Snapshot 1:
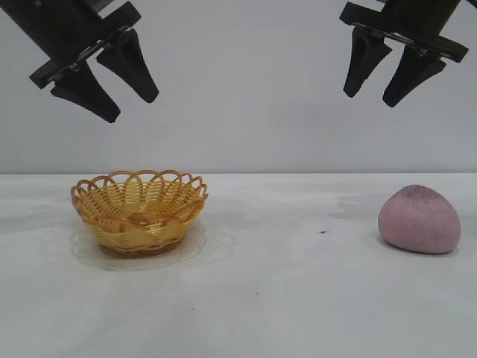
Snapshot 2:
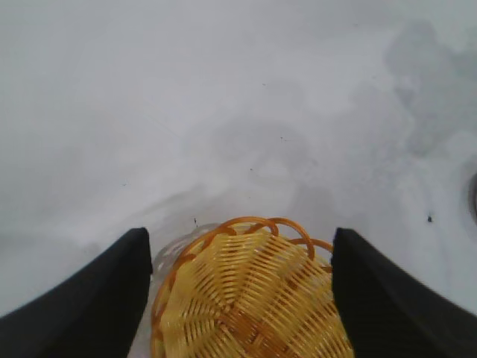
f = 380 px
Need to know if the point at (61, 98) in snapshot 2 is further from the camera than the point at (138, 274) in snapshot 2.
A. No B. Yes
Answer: B
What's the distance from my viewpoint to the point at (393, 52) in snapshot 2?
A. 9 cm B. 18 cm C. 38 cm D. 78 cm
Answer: C
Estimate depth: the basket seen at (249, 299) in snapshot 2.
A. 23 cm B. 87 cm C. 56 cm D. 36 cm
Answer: A
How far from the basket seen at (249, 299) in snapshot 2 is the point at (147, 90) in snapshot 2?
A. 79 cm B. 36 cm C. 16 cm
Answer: C
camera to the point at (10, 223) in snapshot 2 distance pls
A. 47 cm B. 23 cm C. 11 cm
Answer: B
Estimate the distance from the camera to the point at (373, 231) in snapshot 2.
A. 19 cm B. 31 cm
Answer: B
